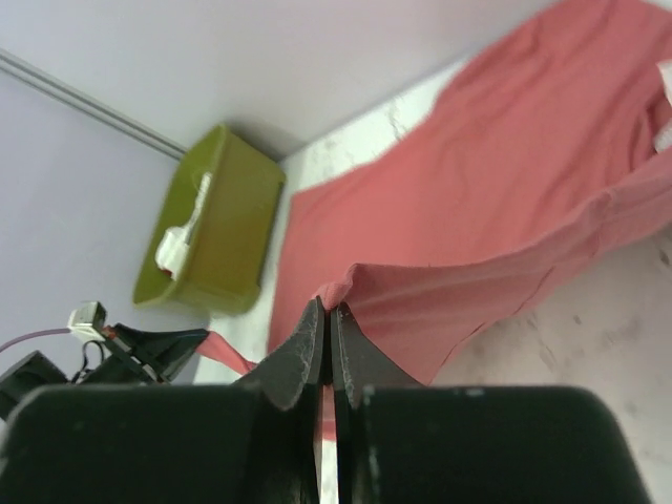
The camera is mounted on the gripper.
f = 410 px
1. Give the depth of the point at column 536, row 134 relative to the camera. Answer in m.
The point at column 536, row 134 sits about 0.452 m away.
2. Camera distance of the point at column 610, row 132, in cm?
Somewhere near 39.0 cm.
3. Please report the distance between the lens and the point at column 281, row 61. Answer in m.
Depth: 0.667 m.
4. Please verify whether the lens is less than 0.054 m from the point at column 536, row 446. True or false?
true
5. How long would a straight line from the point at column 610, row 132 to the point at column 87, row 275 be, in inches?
It's about 35.4 in.
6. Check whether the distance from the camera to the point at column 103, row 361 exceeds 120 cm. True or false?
false
